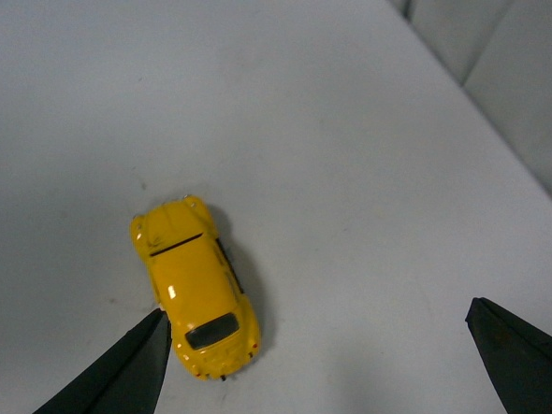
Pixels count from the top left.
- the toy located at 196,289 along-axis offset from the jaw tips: 68 mm.
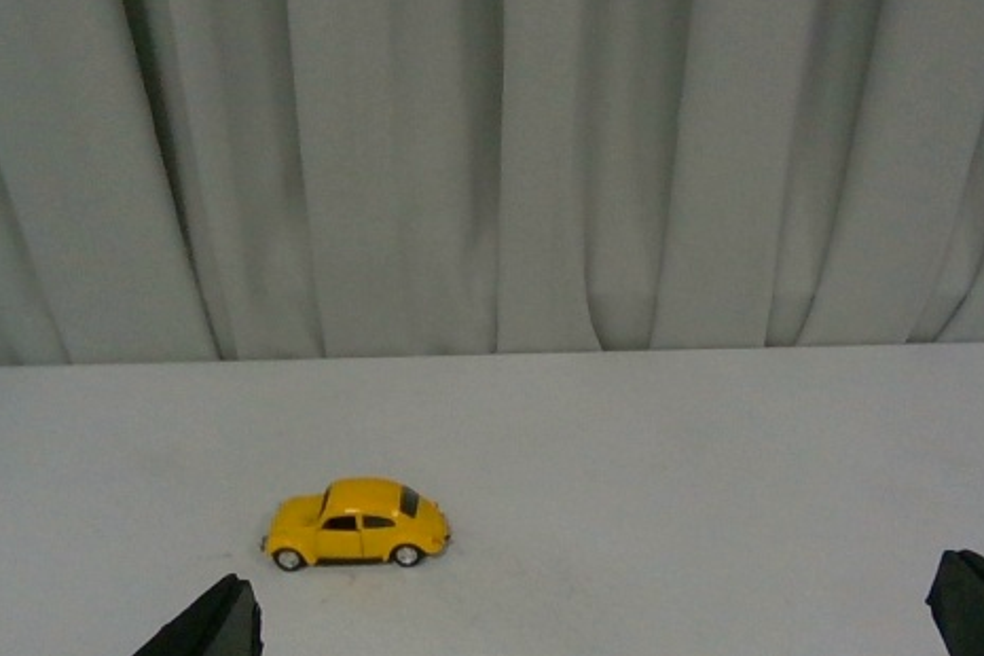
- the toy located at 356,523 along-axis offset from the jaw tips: 281 mm.
